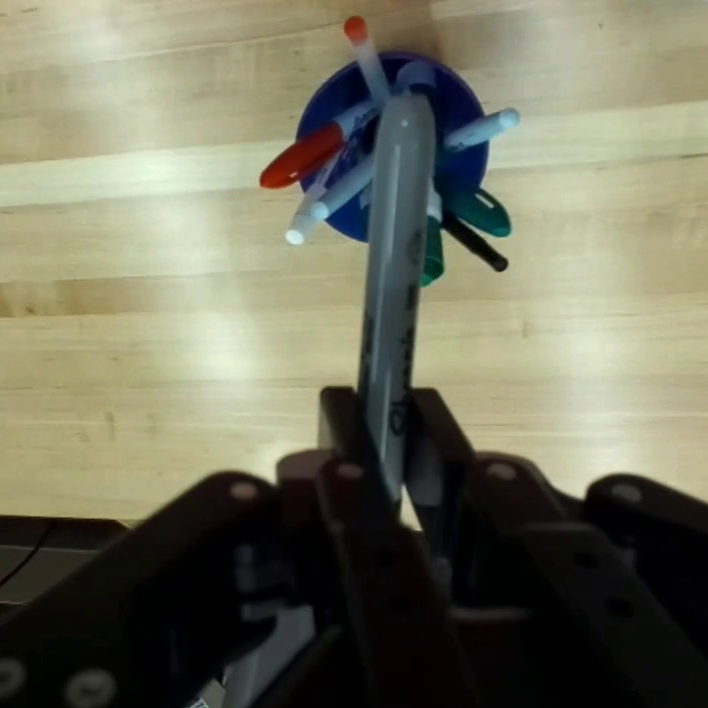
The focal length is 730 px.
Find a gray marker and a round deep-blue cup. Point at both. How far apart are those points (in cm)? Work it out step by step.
Gray marker: at (405, 136), depth ~ 15.3 cm
Round deep-blue cup: at (463, 166), depth ~ 31.4 cm
Difference across the image ~ 6.9 cm
Depth difference = 31.4 - 15.3 = 16.1 cm
Distance = sqrt(difference across the image**2 + depth difference**2) = sqrt(6.9**2 + 16.1**2) = 17.5 cm
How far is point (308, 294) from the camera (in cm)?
45.1
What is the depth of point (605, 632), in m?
0.082
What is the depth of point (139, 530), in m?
0.109
